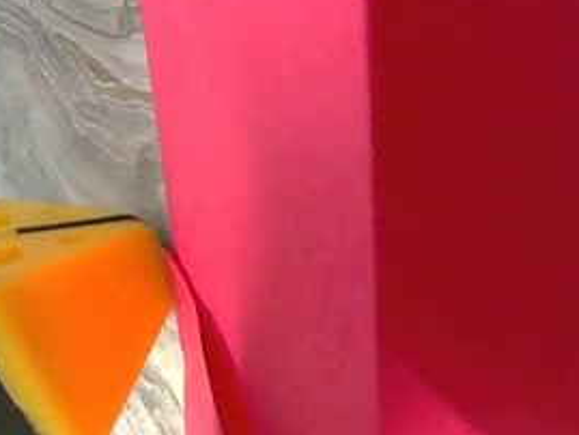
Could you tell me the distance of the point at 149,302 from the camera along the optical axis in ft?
0.458

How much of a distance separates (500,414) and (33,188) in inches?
5.15

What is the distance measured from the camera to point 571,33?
0.211 ft

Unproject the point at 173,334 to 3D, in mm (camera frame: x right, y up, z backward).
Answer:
(-22, -21, -155)

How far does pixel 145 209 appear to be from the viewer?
0.489 ft

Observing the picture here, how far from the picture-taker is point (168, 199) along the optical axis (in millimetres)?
136

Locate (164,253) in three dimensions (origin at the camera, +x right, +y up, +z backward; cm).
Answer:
(-2.2, -0.6, -14.5)

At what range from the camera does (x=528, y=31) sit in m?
0.064

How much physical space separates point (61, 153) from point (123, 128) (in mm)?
28

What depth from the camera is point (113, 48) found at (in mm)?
141

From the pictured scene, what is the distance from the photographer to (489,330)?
7.8 cm

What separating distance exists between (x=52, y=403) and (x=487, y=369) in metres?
0.067

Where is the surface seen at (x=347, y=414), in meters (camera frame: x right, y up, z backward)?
(0.004, -0.014, -0.063)

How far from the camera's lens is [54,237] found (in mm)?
134

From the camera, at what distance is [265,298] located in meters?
0.084
